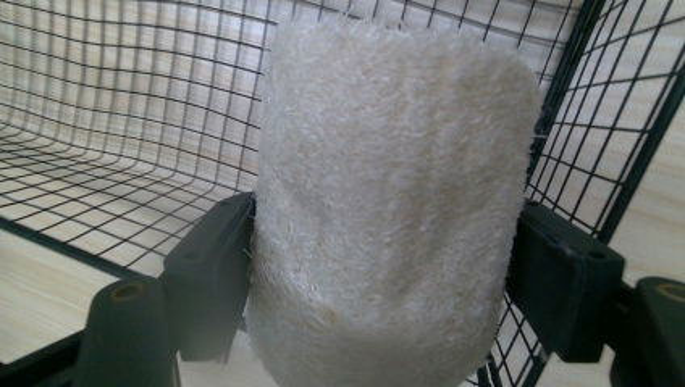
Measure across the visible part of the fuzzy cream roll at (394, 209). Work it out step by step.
Real size ≈ 5.5 cm
Opposite edges: (258, 198), (515, 220)
Size in the image = sqrt((515 - 258)^2 + (220 - 198)^2) = 258 px
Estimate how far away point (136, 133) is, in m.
0.209
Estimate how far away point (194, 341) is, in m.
0.069
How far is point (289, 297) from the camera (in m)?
0.074
